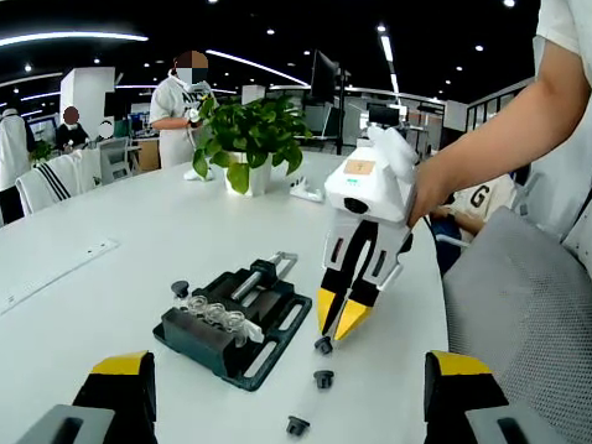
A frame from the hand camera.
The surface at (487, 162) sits 25.2 cm from the camera.
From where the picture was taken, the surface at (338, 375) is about 22.0 cm away.
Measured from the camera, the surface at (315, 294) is 34.2 cm away.
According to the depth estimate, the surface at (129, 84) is 459.3 cm from the camera.
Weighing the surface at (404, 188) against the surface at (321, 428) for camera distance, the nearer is the surface at (321, 428).
